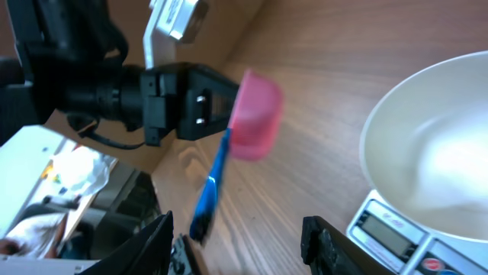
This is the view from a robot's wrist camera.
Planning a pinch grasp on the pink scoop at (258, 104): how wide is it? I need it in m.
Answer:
0.040 metres
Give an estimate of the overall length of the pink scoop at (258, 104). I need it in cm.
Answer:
6.7 centimetres
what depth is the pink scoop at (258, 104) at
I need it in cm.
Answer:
19.4 centimetres
